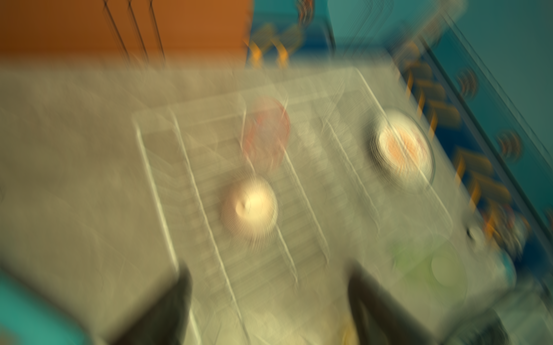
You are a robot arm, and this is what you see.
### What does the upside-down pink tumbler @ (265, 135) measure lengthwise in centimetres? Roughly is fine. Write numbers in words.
Twelve centimetres

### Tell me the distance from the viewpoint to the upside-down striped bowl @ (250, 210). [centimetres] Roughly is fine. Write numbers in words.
Thirty centimetres

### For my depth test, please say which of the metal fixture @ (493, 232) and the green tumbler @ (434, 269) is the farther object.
The metal fixture

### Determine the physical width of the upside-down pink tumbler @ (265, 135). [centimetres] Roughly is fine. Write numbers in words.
Seven centimetres

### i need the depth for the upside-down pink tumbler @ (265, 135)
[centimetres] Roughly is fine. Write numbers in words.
Thirty-two centimetres

